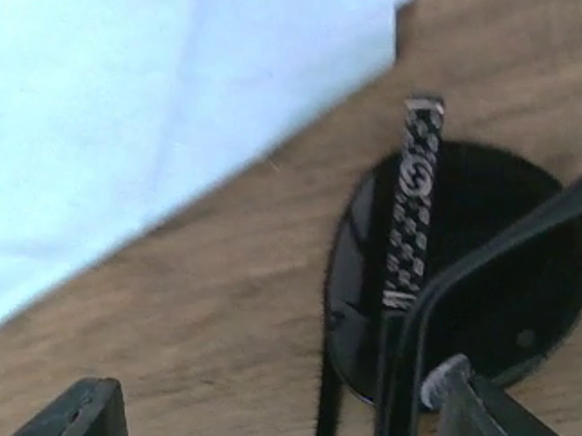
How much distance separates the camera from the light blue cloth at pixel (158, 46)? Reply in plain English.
Roughly 20 cm from the viewpoint.

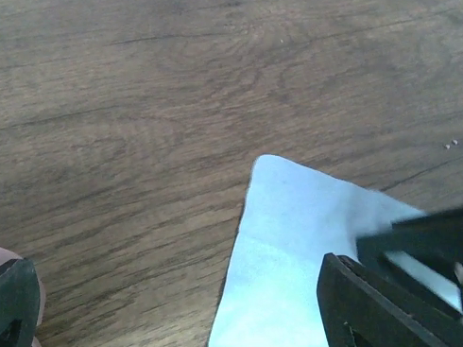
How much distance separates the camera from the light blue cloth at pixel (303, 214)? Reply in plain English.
Roughly 21 cm from the viewpoint.

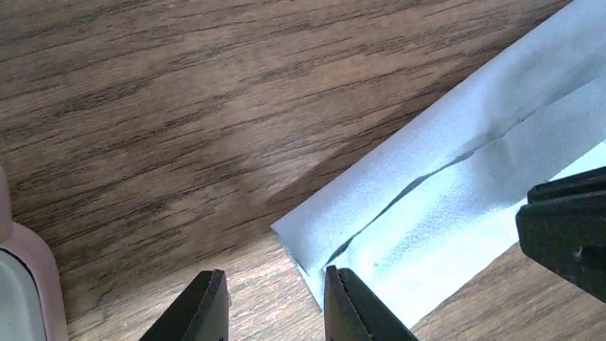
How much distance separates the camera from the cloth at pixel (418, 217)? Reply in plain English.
Roughly 13 cm from the viewpoint.

